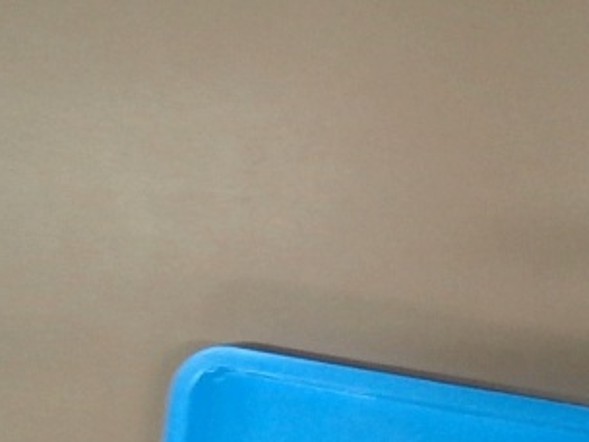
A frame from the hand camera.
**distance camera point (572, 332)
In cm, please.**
It's roughly 49.1 cm from the lens.

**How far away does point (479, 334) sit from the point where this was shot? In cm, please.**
Point (479, 334) sits about 50.1 cm away.

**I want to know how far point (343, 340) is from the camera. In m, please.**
The depth is 0.515 m.

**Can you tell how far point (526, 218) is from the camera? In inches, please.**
Close to 19.5 in.

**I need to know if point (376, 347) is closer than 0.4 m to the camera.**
no

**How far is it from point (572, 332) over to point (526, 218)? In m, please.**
It's about 0.084 m.

